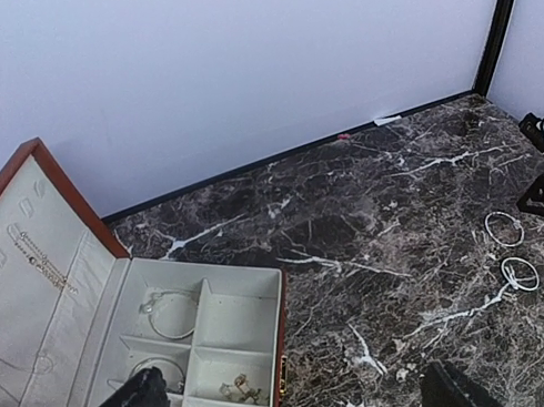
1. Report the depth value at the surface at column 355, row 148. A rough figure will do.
64 cm
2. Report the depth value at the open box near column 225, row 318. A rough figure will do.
41 cm
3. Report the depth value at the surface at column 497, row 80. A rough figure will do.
80 cm
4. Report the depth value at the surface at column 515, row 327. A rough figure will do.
38 cm
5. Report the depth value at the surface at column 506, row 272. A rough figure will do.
44 cm
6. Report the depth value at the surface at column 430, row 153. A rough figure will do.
62 cm
